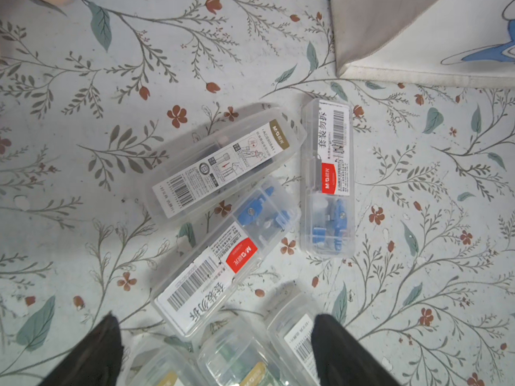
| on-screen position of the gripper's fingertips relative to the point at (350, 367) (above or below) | above |
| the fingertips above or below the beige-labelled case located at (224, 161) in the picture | below |
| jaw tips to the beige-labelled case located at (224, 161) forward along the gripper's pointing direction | 0.131 m |
